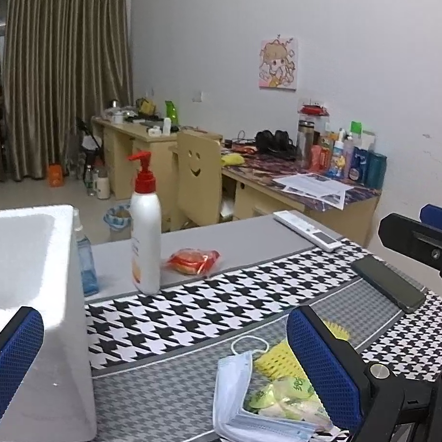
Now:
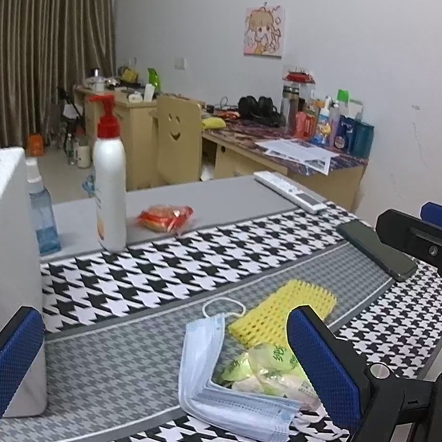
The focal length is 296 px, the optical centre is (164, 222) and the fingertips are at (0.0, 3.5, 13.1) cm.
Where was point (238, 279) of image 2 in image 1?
[261, 318]
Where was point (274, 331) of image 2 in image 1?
[294, 365]
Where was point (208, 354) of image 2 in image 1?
[238, 387]
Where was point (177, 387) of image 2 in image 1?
[211, 415]
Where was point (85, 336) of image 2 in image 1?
[128, 372]
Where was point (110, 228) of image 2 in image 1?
[146, 273]
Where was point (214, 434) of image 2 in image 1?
out of view
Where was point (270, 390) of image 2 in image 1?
[290, 415]
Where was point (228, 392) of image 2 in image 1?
[255, 417]
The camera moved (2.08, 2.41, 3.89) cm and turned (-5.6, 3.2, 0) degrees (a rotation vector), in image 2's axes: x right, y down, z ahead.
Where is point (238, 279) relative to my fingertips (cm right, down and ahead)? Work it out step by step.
Same point in image 1: (261, 318)
Lens distortion: too large to triangulate
Depth: about 35.1 cm
Right of the camera: about 9.0 cm
Down from the camera: about 7.0 cm
Offset = (right, down, depth) - fingertips = (9.0, 7.0, 35.1) - (0.0, 3.5, 13.1) = (9.0, 3.5, 22.0) cm
Would the fingertips close on that exact spot? no
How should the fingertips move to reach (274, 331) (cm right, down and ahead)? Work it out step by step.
Same point in image 1: (294, 365)
Lens distortion: too large to triangulate
Depth: about 25.4 cm
Right of the camera: about 10.4 cm
Down from the camera: about 10.5 cm
Offset = (right, down, depth) - fingertips = (10.4, 10.5, 25.4) - (0.0, 3.5, 13.1) = (10.4, 7.0, 12.3) cm
Would the fingertips close on that exact spot? no
